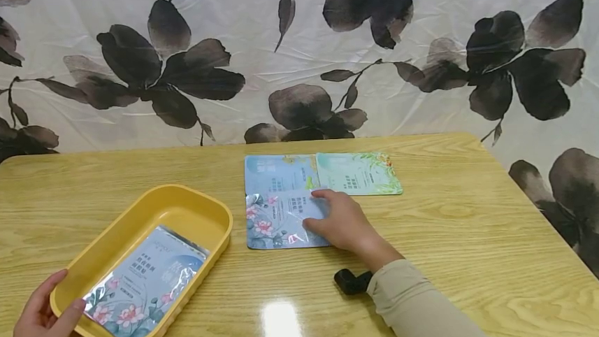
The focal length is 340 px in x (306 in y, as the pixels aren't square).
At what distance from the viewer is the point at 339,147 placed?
73.1 centimetres

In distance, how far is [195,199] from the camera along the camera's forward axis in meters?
0.579

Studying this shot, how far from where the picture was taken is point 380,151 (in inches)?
28.60

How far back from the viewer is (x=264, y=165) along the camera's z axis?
665mm

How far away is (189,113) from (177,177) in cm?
13.8

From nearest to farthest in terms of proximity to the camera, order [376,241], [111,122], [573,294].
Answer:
[376,241]
[573,294]
[111,122]

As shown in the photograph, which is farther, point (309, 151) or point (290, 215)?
point (309, 151)

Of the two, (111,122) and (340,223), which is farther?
(111,122)

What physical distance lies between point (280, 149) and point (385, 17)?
334 millimetres

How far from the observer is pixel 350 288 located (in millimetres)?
499

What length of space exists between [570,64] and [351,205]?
1.346ft

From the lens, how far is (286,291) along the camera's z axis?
513 millimetres

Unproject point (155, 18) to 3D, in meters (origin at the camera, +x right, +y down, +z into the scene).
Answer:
(-0.215, -0.249, 0.469)

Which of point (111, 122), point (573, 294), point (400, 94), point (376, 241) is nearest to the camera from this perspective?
point (376, 241)

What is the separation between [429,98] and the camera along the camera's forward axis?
701mm

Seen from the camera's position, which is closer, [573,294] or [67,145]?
[573,294]

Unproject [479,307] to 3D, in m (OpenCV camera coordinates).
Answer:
(0.247, 0.213, 0.528)

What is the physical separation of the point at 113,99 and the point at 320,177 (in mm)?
416

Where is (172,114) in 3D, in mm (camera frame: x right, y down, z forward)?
(-243, -114, 622)

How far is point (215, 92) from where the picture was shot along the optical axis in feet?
1.949

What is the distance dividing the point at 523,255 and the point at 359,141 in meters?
0.343

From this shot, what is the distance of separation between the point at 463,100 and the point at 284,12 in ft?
1.402

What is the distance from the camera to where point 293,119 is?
0.686m
